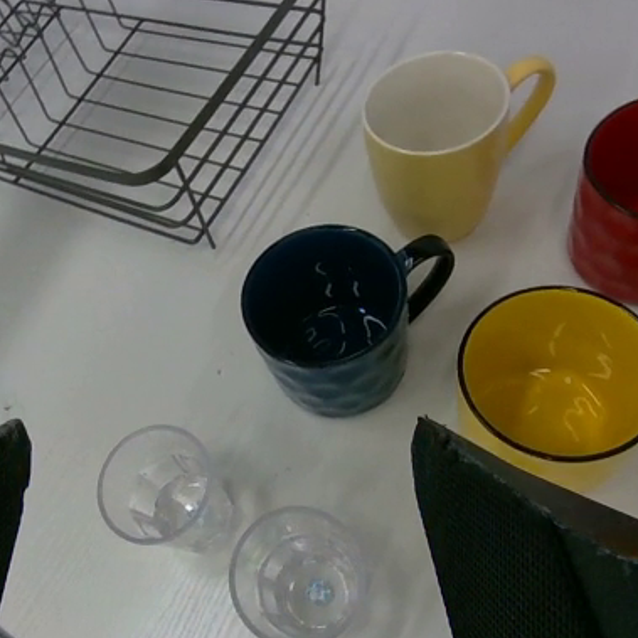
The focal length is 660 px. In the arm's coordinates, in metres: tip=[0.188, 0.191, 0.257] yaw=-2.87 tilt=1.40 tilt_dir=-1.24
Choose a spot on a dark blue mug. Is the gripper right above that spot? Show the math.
Dark blue mug: at (327, 308)
Going straight down, the gripper lands at: (353, 603)
Error right in the image ≈ 0.004 m
Error up in the image ≈ 0.170 m
Image right, in the arm's axes = (cos(yaw), sin(yaw)) = (cos(-2.87), sin(-2.87)) = (-0.963, -0.268)
Image up, in the arm's axes = (-sin(yaw), cos(yaw)) = (0.268, -0.963)
Move = error right × image right + error up × image up = 0.004 × (-0.963, -0.268) + 0.170 × (0.268, -0.963) = (0.042, -0.165) m
Target = tip + move = (0.188, 0.191) + (0.042, -0.165) = (0.230, 0.026) m
Length of the move = √(0.042² + (-0.165)²) = 0.170 m
Lined up (within 0.02 m)? 0.170 ≥ 0.02, so no
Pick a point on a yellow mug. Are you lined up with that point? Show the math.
Yellow mug: at (440, 132)
Going straight down, the gripper lands at: (353, 603)
Error right in the image ≈ 0.088 m
Error up in the image ≈ 0.262 m
Image right, in the arm's axes = (cos(yaw), sin(yaw)) = (cos(-2.87), sin(-2.87)) = (-0.963, -0.268)
Image up, in the arm's axes = (-sin(yaw), cos(yaw)) = (0.268, -0.963)
Move = error right × image right + error up × image up = 0.088 × (-0.963, -0.268) + 0.262 × (0.268, -0.963) = (-0.015, -0.276) m
Target = tip + move = (0.188, 0.191) + (-0.015, -0.276) = (0.173, -0.085) m
Length of the move = √((-0.015)² + (-0.276)²) = 0.276 m
Lined up (within 0.02 m)? 0.276 ≥ 0.02, so no
